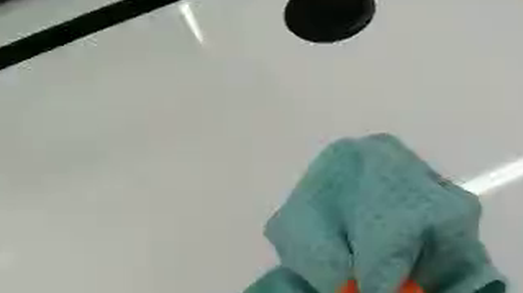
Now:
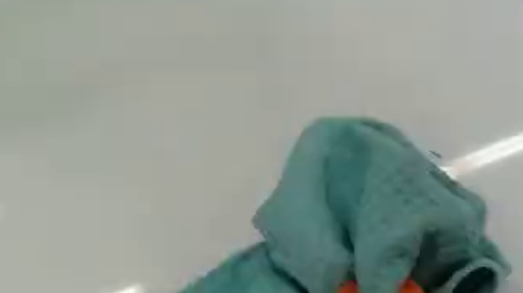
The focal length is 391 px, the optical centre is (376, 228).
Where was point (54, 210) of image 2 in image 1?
[71, 248]
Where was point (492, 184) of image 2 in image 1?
hidden
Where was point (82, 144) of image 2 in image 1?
[94, 194]
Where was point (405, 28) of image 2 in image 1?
[358, 92]
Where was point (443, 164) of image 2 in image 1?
hidden
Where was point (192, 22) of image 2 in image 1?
[186, 91]
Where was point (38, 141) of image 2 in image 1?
[57, 192]
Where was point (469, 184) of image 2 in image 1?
hidden
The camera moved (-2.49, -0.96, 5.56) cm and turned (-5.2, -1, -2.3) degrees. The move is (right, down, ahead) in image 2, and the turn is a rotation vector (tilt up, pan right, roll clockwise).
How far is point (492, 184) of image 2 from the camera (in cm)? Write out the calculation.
Match in image 1: hidden, so can't triangulate
Depth ≈ 23.2 cm
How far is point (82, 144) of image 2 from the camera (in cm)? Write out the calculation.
Match in image 1: (94, 194)
Lens distortion: small
Corrected for the turn = (94, 194) rotated by (5.2, 1, 2.3) degrees = (103, 147)
Parallax in x = 103 - 82 = 21 px
Pixels from centre = 103 - 376 = -273 px
Depth = (focal length × move right - pixels from centre × move ahead) / parallax = (391 × (-2.49) - (-273) × 5.56) / 21 = (-973.59 - (-1517.88)) / 21 = 544.29 / 21 = 25.9 cm
